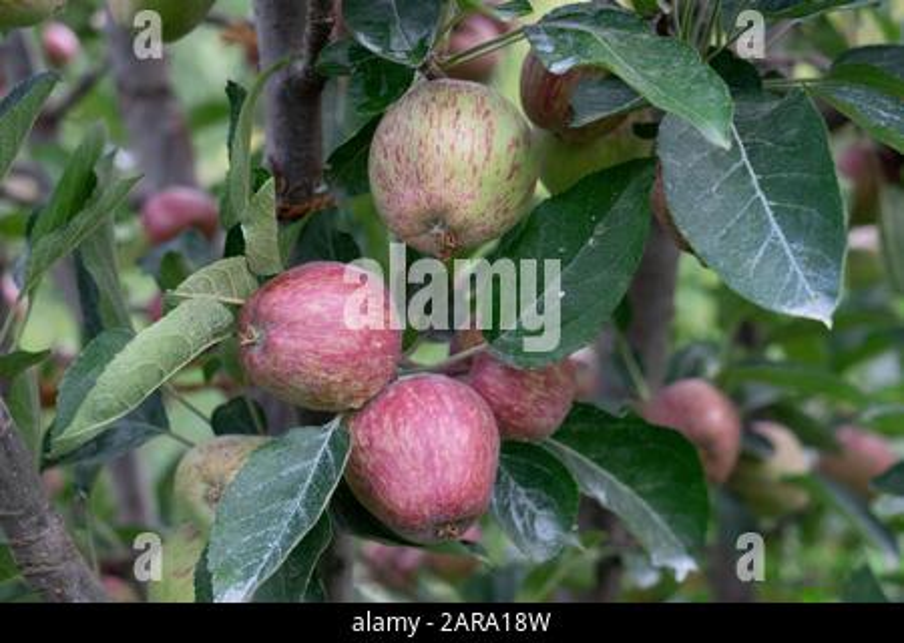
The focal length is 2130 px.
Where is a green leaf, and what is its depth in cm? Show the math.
Pixel: (762, 203)
Edges: (738, 99), (828, 324)
Size in the image = √((828 − 738)² + (324 − 99)²) = 242 px
Real size ≈ 9.6 cm
Distance = focal length × real size / size in the image = 2130 × 9.6 / 242 = 84.5 cm
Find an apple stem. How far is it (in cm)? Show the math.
Pixel: (483, 49)
Edges: (440, 67), (523, 33)
Size in the image = √((523 − 440)² + (67 − 33)²) = 90 px
Real size ≈ 3.8 cm
Distance = focal length × real size / size in the image = 2130 × 3.8 / 90 = 89.9 cm
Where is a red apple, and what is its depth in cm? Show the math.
Pixel: (424, 457)
Edges: (422, 376), (426, 541)
Size in the image = √((426 − 422)² + (541 − 376)²) = 165 px
Real size ≈ 6.8 cm
Distance = focal length × real size / size in the image = 2130 × 6.8 / 165 = 87.8 cm
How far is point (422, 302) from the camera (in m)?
0.955
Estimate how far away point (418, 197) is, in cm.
88.4
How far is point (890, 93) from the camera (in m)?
0.911
